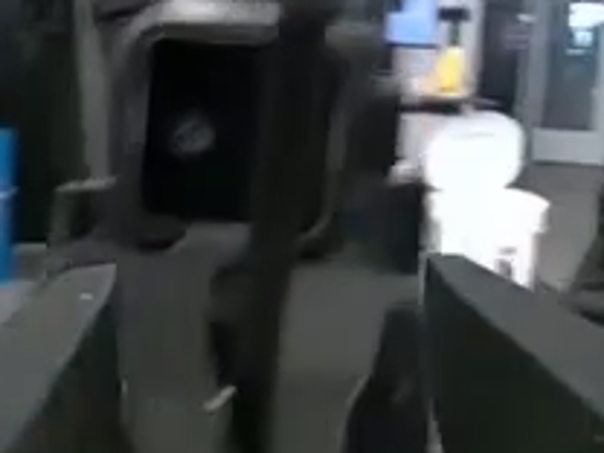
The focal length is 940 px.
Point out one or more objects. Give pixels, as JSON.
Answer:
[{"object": "black stem", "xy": [268, 277]}]

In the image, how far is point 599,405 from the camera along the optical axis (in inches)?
2.88

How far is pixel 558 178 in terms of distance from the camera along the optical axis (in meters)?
4.916

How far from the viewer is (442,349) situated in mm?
102

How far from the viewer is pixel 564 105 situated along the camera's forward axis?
4920 mm

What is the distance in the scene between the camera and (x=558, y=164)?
4917 mm

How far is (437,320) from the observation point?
10.2 cm

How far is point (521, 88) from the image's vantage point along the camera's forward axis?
4867 millimetres

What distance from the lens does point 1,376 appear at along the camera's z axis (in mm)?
74
